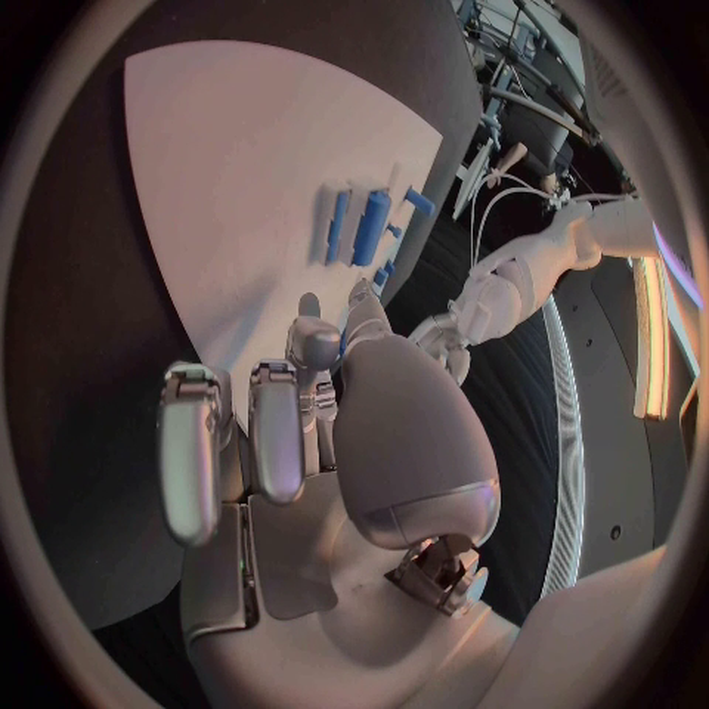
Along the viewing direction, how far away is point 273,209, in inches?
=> 4.0
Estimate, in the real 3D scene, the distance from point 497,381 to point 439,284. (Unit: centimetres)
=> 72.1
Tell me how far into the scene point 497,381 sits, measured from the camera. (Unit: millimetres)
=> 1150
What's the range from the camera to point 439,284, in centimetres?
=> 141.1
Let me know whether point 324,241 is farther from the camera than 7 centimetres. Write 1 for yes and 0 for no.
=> 1
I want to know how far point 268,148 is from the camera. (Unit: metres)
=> 0.075
